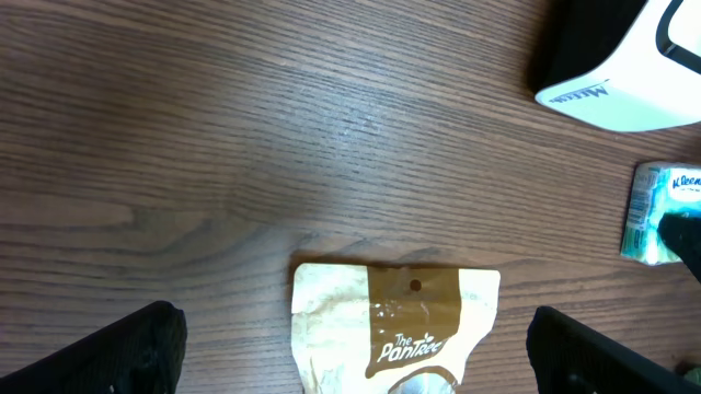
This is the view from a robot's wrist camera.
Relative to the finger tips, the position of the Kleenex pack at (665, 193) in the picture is higher.
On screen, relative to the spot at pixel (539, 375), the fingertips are higher.
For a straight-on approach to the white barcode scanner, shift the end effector 135mm to the right and 50mm up.
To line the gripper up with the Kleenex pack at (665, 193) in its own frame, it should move 231mm to the right and 38mm down.
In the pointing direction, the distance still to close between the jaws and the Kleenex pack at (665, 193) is 164mm.
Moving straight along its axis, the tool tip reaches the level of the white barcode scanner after 114mm.
